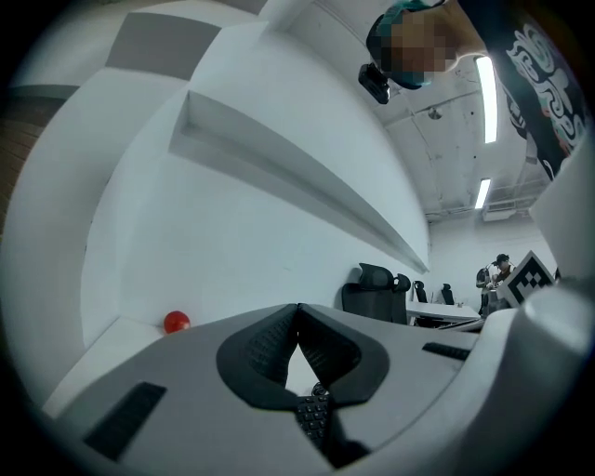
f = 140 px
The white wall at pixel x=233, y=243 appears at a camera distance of 48.9 centimetres.
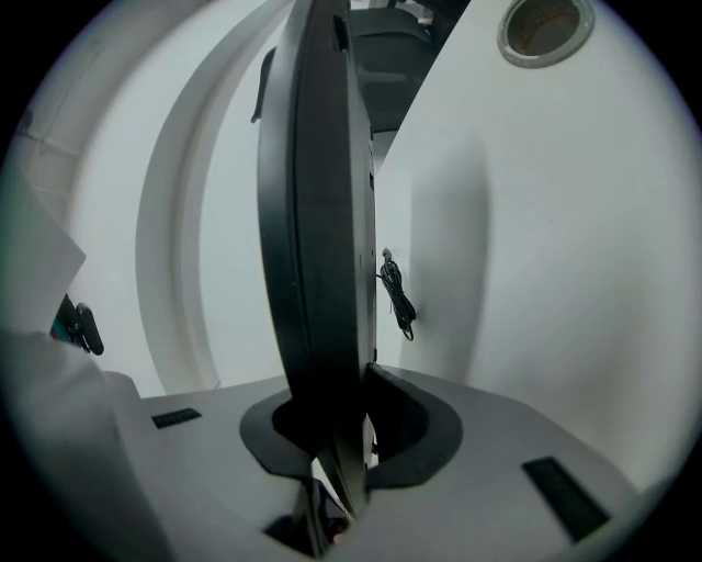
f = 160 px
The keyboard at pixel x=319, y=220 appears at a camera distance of 4.6 centimetres.
